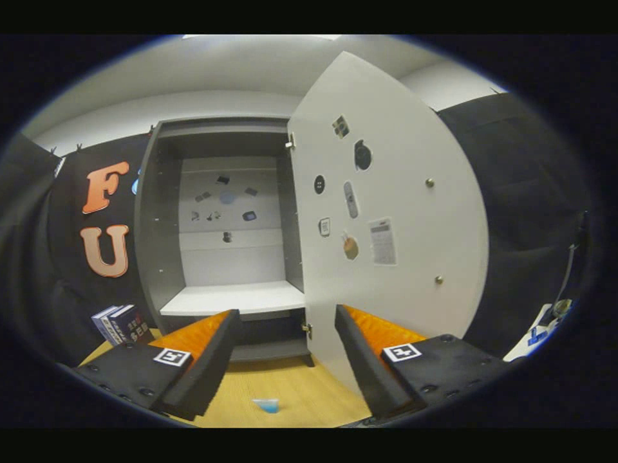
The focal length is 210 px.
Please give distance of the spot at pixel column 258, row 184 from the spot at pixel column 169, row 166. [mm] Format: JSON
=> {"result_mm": 337}
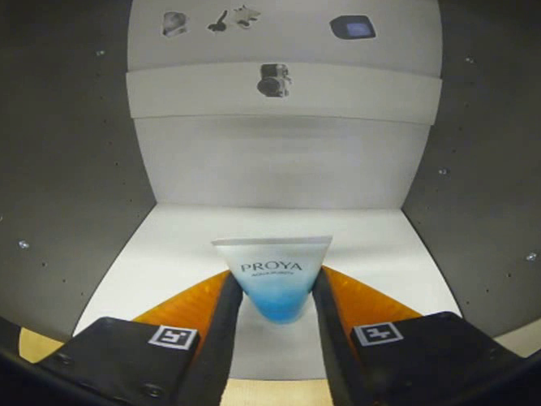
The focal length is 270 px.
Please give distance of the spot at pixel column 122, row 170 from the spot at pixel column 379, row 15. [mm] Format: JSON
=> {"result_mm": 367}
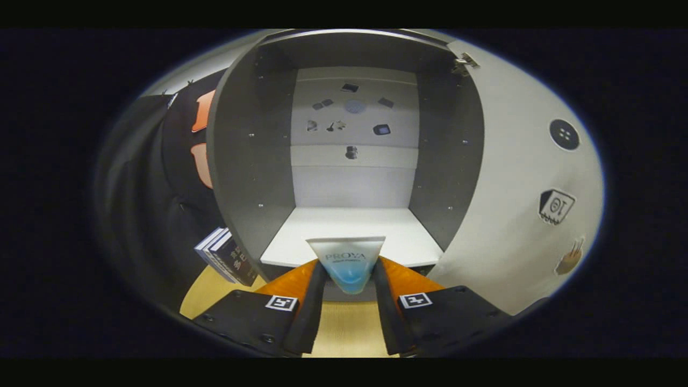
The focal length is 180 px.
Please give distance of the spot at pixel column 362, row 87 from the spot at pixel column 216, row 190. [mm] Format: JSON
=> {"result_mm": 472}
